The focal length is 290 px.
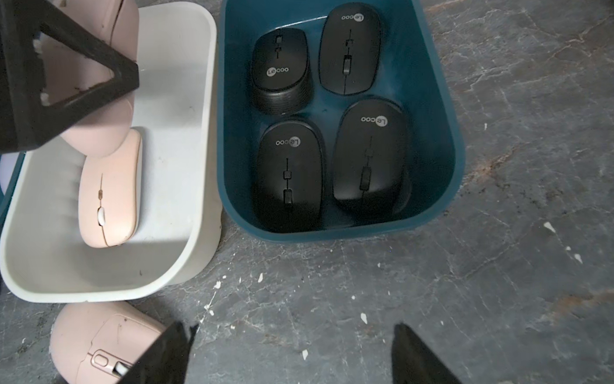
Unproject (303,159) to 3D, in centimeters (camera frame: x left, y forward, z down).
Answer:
(0.4, 23.8, -2.6)

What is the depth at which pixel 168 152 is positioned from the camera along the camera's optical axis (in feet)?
0.941

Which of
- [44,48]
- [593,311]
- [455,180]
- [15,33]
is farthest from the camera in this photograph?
[593,311]

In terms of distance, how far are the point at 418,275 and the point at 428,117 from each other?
0.368 feet

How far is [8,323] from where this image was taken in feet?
0.861

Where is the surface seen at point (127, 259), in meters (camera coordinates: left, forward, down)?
(0.162, 0.263, 0.056)

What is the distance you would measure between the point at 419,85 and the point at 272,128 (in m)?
0.123

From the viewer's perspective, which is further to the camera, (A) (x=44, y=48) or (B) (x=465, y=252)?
(B) (x=465, y=252)

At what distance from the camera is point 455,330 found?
222 millimetres

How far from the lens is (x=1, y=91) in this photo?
10.6cm

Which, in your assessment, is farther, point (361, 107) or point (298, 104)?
point (298, 104)

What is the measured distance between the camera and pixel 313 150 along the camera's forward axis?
0.240 m

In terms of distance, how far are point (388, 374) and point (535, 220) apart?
154 mm

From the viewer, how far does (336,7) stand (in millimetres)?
280

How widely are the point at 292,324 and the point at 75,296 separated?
0.152 m

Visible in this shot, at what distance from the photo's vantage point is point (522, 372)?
21.2 centimetres

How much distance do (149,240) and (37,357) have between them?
0.420ft

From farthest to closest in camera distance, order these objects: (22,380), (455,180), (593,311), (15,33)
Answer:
(22,380)
(593,311)
(455,180)
(15,33)

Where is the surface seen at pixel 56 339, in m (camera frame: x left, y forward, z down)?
(0.191, 0.222, 0.103)

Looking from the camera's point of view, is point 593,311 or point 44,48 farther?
point 593,311

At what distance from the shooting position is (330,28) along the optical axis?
272mm

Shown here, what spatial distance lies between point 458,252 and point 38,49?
0.915 ft

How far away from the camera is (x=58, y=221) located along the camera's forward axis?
9.87 inches
